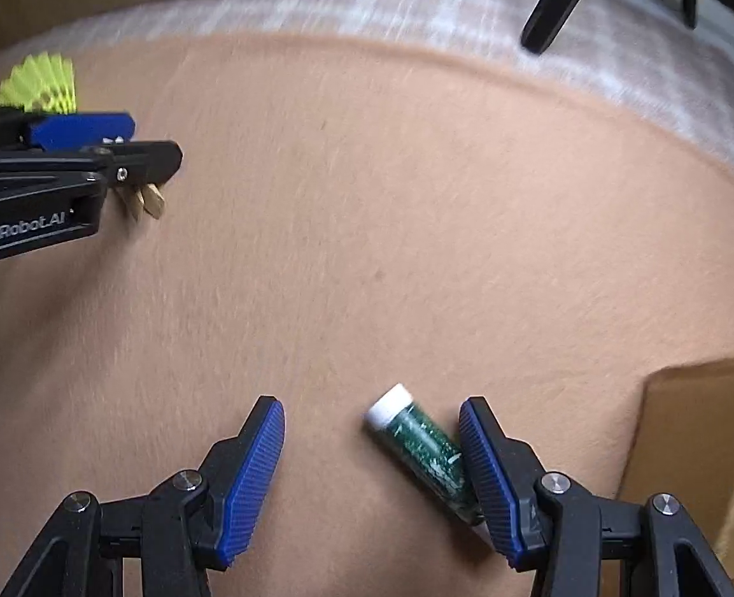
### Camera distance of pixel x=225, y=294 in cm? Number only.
14.4

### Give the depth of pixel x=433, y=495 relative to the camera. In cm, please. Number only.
12.1

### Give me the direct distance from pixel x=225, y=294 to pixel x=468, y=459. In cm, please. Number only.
10.4

